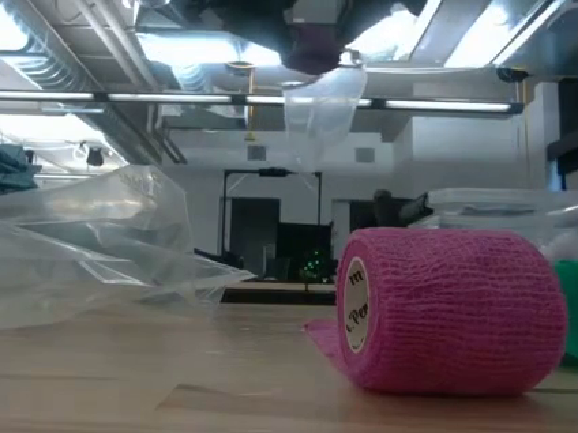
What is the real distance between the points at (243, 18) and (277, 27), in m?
0.038
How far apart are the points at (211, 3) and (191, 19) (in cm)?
5.9
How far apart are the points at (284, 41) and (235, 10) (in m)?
0.063
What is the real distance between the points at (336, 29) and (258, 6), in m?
0.149
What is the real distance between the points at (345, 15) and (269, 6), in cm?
14.2
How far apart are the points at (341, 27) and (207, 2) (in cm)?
15.8
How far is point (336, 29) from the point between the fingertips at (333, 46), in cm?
2.0
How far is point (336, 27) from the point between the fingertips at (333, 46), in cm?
2.1
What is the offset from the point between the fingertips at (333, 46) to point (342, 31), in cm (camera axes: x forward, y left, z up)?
-1.8, -0.9, 1.0
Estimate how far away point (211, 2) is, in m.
0.453
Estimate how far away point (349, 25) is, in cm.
51.3
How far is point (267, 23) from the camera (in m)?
0.473
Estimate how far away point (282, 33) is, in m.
0.492
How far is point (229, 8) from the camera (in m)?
0.468
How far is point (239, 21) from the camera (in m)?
0.475
